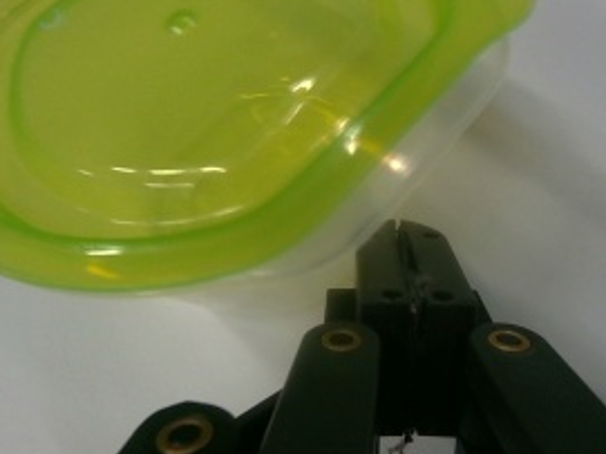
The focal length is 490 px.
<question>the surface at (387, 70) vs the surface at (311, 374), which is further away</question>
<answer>the surface at (387, 70)</answer>
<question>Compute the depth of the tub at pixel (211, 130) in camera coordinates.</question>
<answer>146 mm</answer>
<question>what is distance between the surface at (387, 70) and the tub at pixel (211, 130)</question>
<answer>54 mm</answer>
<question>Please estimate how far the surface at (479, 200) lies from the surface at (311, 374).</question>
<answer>81 mm</answer>
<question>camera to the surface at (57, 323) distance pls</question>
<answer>139 mm</answer>
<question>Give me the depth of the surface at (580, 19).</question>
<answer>147 mm</answer>
